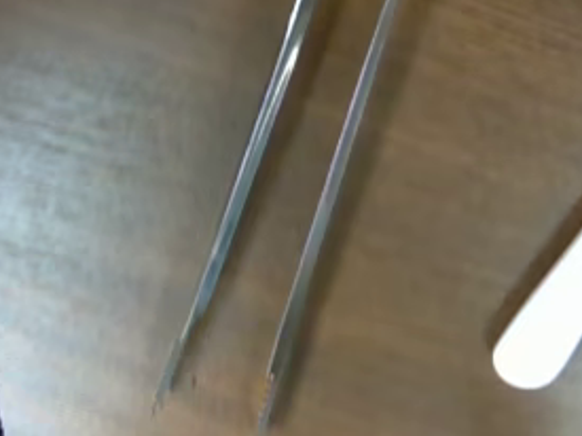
Q: What's the depth of the spot at [547, 358] in this frame, in millimetres?
A: 225 millimetres.
Q: Find the depth of the spot at [301, 39]. Give it in millimetres.
A: 193 millimetres.
Q: how far the spot at [301, 39] from the spot at [87, 41]
Give it in millimetres.
A: 67 millimetres.
Q: Out of the spot at [89, 367] and the spot at [87, 41], which is closer in?
A: The spot at [87, 41].
Q: Is the spot at [295, 189] further back in the scene than the spot at [570, 94]? Reply YES or NO.
A: YES.
